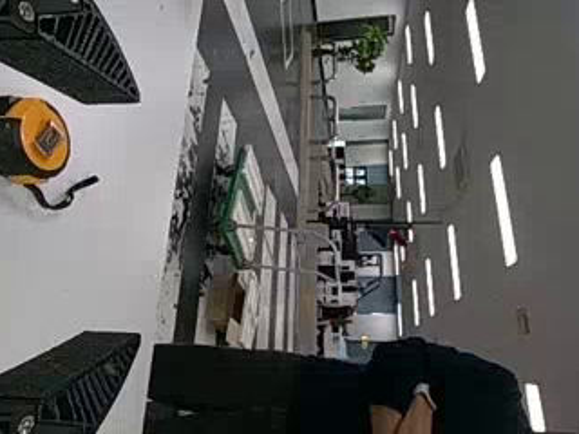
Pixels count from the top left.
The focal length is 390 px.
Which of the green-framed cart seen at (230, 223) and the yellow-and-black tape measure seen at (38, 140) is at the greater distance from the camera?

That would be the green-framed cart.

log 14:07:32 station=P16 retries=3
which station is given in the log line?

station P16

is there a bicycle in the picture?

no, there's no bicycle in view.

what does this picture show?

it's a sideways view of a large indoor workspace with rows of ceiling lights, a white surface with a yellow and black tape measure between two black gripper fingers, a cart, some plants and a person in dark clothes.

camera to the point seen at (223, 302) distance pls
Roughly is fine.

Approximately 2.8 meters.

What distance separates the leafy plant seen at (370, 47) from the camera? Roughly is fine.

8.5 meters, roughly.

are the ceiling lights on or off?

the ceiling lights are on.

